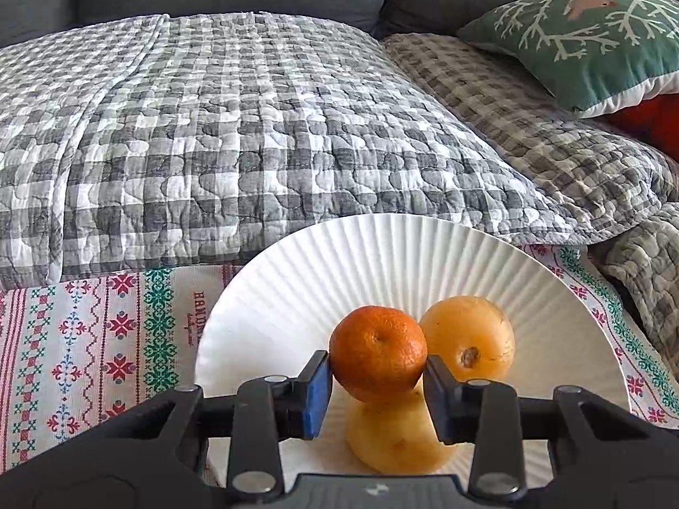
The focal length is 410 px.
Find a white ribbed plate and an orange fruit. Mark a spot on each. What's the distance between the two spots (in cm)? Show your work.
White ribbed plate: at (279, 312), depth ≈ 20.1 cm
Orange fruit: at (378, 347), depth ≈ 13.6 cm
Difference in the image plane ≈ 4.9 cm
Depth difference = 20.1 − 13.6 = 6.5 cm
Total distance = √(difference in the image plane² + depth difference²) = √(4.9² + 6.5²) = 8.1 cm
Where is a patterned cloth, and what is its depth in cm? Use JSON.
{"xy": [39, 364], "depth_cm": 16.6}
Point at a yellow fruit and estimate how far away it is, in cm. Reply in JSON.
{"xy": [393, 437], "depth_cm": 15.5}
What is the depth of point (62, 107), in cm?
23.3
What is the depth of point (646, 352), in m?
0.257
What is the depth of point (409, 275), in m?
0.240
